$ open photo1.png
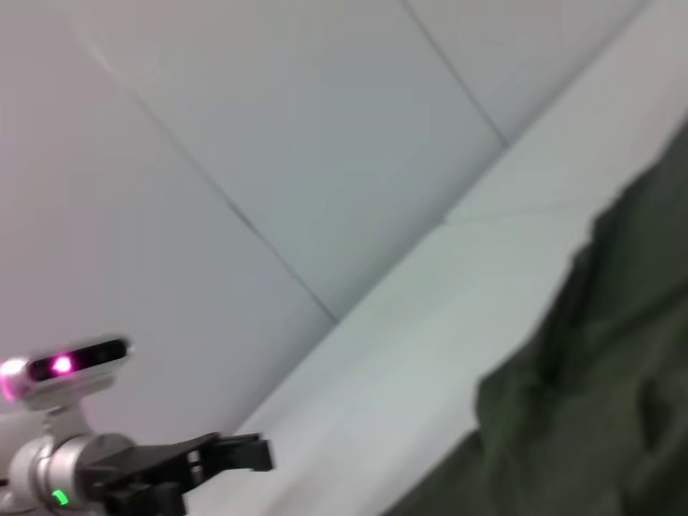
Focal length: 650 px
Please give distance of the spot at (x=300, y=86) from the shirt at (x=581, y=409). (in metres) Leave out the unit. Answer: 0.706
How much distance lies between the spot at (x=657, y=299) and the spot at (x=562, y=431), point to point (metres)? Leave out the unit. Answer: 0.122
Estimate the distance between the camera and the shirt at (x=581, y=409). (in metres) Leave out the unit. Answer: 0.420
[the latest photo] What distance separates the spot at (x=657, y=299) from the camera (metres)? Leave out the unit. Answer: 0.458
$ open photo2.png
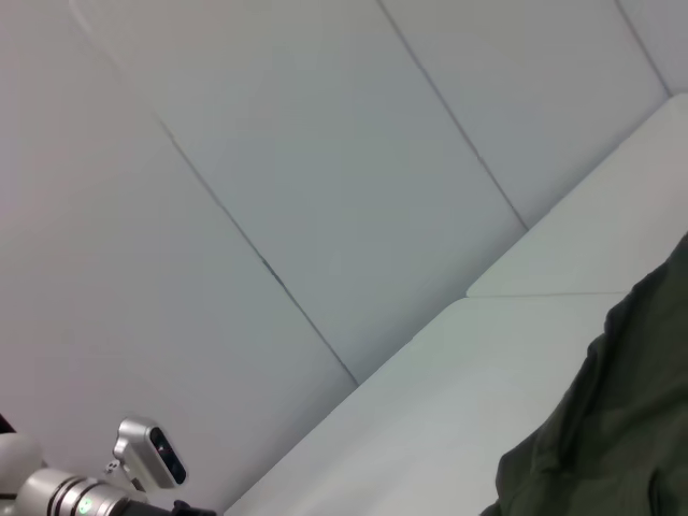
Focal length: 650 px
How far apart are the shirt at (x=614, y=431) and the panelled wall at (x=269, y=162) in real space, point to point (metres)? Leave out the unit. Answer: 0.677
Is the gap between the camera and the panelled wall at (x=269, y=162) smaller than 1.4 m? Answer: yep
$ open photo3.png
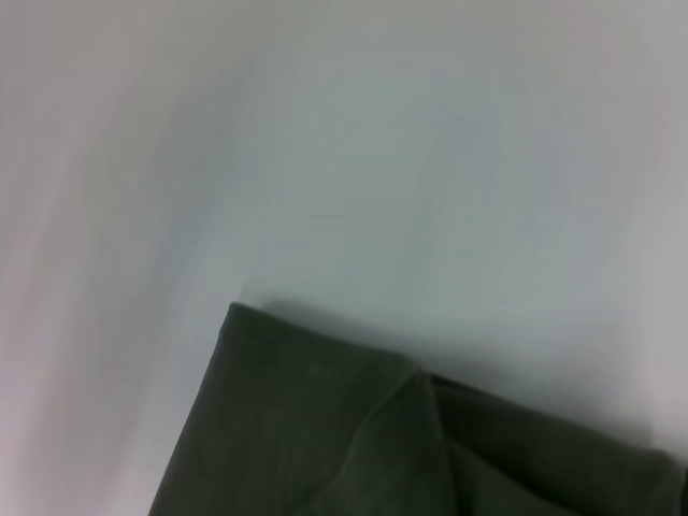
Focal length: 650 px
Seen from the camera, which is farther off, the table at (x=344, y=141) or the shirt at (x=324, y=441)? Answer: table
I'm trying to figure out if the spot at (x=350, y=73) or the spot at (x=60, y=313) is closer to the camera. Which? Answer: spot at (x=350, y=73)
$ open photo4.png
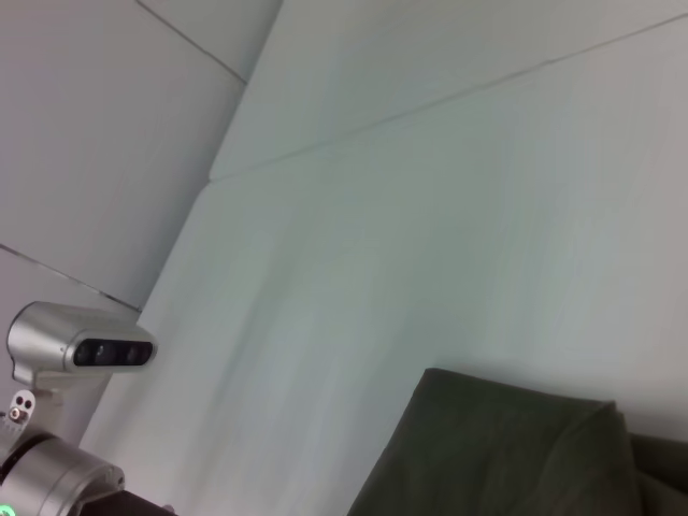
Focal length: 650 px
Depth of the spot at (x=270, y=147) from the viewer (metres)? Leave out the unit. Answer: 0.874
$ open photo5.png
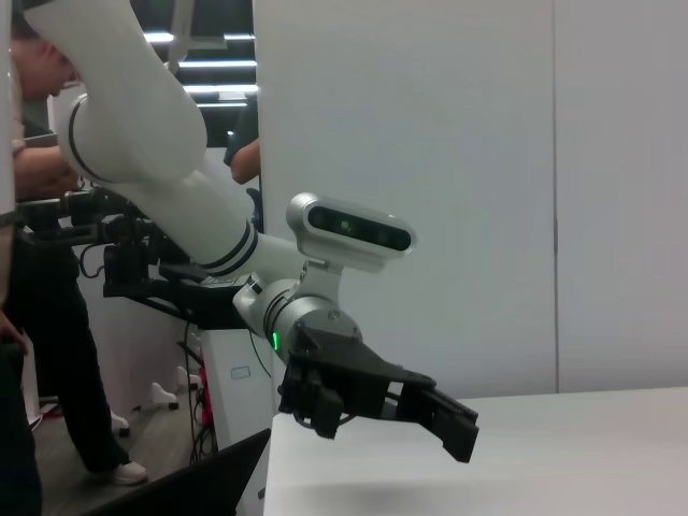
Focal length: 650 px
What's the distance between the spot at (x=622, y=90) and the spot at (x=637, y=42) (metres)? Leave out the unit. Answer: 0.065
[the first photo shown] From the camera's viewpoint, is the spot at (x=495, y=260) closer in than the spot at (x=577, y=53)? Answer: yep
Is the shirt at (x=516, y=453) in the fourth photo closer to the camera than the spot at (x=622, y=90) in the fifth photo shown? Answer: yep
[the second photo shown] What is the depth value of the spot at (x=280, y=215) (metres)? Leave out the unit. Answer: 1.032
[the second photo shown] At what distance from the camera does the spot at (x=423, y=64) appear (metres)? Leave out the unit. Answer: 1.096
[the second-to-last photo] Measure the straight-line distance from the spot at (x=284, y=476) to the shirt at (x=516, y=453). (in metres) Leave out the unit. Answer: 0.229
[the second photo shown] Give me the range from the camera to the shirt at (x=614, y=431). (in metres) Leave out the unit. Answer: 0.508
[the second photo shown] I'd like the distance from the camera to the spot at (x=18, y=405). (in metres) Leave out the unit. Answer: 0.872
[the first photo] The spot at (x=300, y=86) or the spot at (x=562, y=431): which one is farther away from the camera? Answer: spot at (x=300, y=86)
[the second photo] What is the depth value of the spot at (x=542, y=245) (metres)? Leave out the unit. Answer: 1.027
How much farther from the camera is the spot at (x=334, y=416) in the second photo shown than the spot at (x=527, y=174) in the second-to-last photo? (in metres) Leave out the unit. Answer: 0.493
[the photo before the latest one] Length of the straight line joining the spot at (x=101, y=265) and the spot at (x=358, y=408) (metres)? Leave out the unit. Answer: 0.625
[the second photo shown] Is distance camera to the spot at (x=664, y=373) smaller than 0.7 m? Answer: yep
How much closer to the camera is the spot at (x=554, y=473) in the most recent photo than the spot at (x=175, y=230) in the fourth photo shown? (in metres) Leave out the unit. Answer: 0.432
